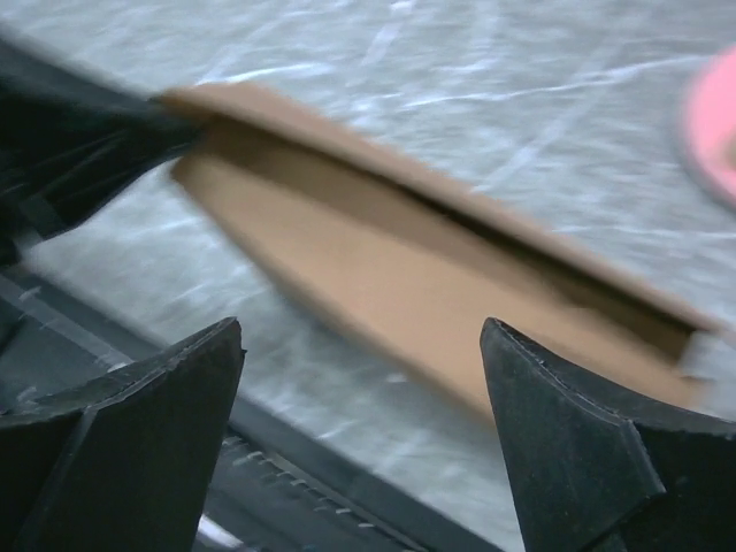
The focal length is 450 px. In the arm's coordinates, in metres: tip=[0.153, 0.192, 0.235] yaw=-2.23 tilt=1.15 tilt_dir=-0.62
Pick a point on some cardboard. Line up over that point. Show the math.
Cardboard: pixel (403, 259)
Going straight down, the gripper lands at: (367, 337)
Error right in the picture ≈ 0.013 m
Error up in the picture ≈ 0.030 m
Picture right, in the arm's axes = (cos(yaw), sin(yaw)) = (cos(-2.23), sin(-2.23)) = (-0.612, -0.790)
Picture up, in the arm's axes = (-sin(yaw), cos(yaw)) = (0.790, -0.612)
Move = error right × picture right + error up × picture up = 0.013 × (-0.612, -0.790) + 0.030 × (0.790, -0.612) = (0.016, -0.029) m
New position = tip + move = (0.153, 0.192) + (0.016, -0.029) = (0.169, 0.163) m
Distance to move = √(0.016² + (-0.029)²) = 0.033 m
Already lined up (within 0.02 m)? 0.033 ≥ 0.02, so no
